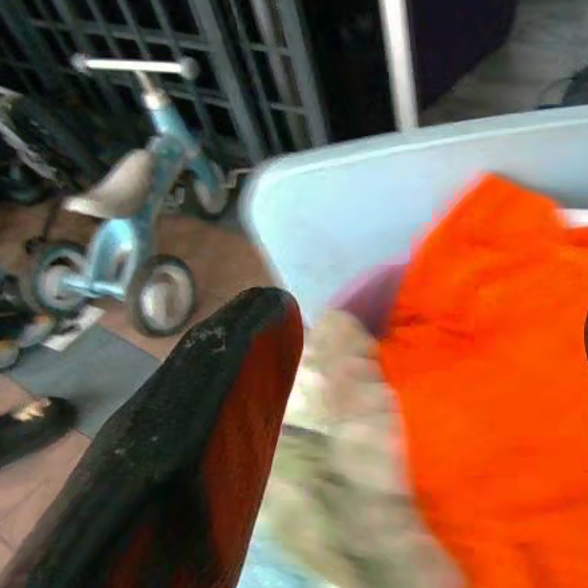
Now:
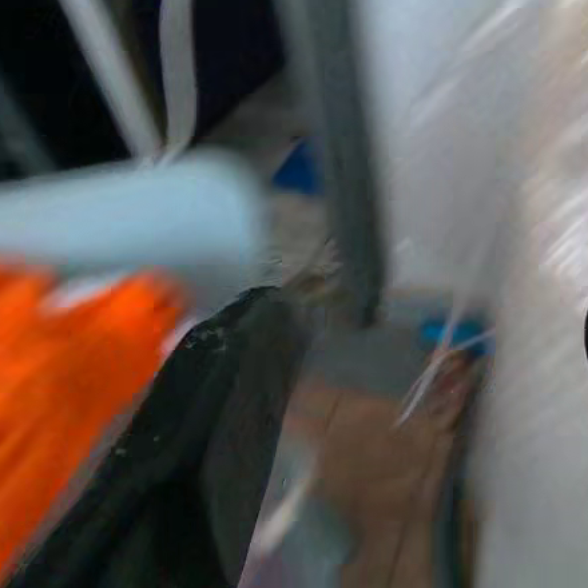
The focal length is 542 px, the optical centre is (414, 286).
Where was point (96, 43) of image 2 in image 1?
[392, 9]
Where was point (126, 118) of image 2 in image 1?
[398, 83]
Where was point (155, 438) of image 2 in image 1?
on the gripper
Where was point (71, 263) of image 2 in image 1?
[583, 192]
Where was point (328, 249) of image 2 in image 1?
hidden
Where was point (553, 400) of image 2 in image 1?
out of view
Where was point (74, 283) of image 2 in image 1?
out of view
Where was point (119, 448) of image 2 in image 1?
on the gripper
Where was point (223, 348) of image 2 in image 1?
on the gripper
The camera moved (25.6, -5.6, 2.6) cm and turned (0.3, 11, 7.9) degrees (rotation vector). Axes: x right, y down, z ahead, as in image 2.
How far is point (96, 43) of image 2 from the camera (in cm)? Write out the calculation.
Same point in image 1: (392, 9)
Lens distortion: small
Corrected for the turn = (392, 9) rotated by (-0.3, -11, -7.9) degrees = (247, 16)
Parallax in x = 247 − 96 = 151 px
Pixels from centre = 247 − 414 = -167 px
Depth = (focal length × move right − pixels from centre × move ahead) / parallax = (542 × 25.6 − (-167) × 2.6) / 151 = (13875.2 − (-434.2)) / 151 = 14309.4 / 151 = 94.8 cm
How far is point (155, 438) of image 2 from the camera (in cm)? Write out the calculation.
Same point in image 1: it moves with the camera, so can't triangulate
Depth by eye ≈ 5.9 cm
